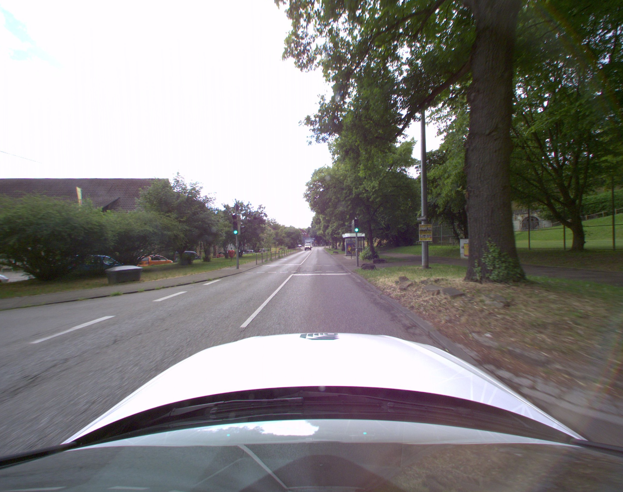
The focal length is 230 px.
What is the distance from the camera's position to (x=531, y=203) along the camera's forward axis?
15.7 meters

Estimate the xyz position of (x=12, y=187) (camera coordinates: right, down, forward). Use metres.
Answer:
(-39.00, -7.32, 29.96)

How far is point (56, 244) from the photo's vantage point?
29.3 ft

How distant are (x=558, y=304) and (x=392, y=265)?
467 inches

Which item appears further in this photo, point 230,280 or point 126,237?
point 126,237

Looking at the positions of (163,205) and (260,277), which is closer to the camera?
(260,277)

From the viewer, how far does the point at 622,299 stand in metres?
4.01

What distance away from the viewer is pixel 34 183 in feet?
100

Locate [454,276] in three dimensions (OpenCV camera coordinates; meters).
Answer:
(3.94, 0.89, 6.64)

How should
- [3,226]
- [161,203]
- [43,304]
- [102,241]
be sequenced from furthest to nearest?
[161,203] > [102,241] > [3,226] > [43,304]

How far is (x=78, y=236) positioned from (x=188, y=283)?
4.39 meters

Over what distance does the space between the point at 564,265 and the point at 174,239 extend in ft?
68.7

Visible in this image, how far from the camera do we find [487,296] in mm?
4345

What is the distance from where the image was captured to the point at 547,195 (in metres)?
14.0

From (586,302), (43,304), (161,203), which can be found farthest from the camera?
(161,203)

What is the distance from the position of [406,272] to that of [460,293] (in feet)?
20.3

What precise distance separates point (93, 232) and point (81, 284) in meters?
2.21

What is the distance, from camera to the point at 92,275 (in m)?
12.3

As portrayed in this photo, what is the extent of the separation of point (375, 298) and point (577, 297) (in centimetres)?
391

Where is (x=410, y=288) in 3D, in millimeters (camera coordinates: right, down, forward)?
(2589, 1180, 6374)

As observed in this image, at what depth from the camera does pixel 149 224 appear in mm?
14122

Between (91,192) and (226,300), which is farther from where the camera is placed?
(91,192)

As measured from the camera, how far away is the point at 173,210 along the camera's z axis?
17.7m
